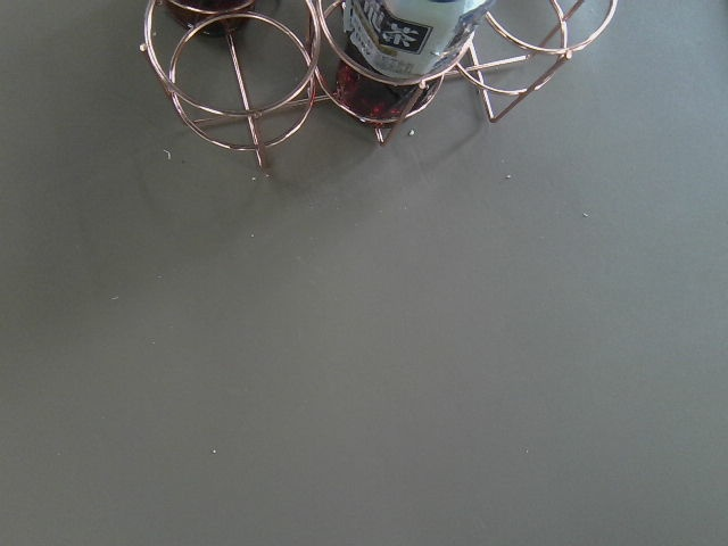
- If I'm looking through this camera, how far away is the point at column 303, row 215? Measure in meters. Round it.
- 0.38 meters
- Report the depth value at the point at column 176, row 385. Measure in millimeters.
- 363 millimeters
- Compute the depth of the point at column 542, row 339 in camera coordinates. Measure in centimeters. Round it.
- 41 centimeters
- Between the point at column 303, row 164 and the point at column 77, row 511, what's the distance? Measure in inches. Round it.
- 11 inches
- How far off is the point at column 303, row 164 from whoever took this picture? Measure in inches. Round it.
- 15 inches
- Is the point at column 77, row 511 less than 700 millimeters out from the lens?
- yes
